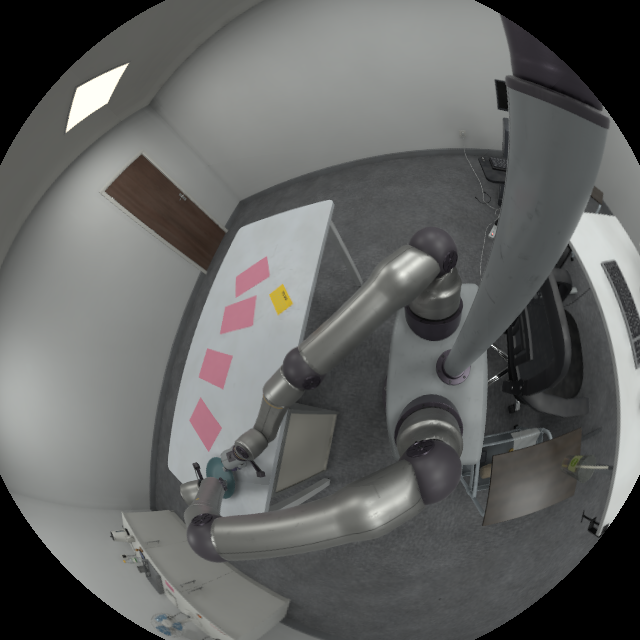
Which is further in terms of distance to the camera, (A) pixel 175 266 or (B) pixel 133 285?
(A) pixel 175 266

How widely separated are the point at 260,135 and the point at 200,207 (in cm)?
140.0

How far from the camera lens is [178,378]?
2.209 m

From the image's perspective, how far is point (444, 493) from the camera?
0.640 feet

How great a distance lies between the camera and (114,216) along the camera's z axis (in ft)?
4.844

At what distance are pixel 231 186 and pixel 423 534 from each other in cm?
481.4

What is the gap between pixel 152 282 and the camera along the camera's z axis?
2.101 meters

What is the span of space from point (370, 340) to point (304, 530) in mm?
1289

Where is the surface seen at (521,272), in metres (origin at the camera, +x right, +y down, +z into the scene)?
(0.130, -0.031, 0.092)

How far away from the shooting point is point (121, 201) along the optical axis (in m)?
1.508

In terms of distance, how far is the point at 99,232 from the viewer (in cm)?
134.5

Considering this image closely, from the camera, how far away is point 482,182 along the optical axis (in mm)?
1471

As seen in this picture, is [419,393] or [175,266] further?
[175,266]

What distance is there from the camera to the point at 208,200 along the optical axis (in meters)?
2.733

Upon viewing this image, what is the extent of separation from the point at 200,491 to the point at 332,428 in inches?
38.99

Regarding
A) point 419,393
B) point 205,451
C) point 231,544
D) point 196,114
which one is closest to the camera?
point 231,544

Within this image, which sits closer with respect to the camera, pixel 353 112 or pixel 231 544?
pixel 231 544

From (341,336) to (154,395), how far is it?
2907 millimetres

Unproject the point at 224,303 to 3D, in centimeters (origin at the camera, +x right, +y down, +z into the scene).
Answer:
(-48.6, -8.4, 101.5)

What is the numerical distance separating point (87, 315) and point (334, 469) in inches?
110.39

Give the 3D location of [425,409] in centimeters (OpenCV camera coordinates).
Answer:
(21.7, 18.4, 37.7)

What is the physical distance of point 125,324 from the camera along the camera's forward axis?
1.782m

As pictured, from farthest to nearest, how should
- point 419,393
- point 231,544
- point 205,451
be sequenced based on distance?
point 205,451
point 419,393
point 231,544
